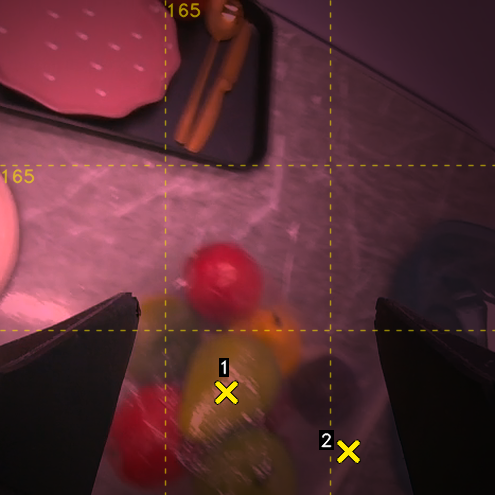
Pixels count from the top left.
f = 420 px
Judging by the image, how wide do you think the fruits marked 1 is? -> 6.9 centimetres
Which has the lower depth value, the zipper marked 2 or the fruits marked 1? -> the fruits
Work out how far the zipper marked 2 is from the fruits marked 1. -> 14.0 centimetres
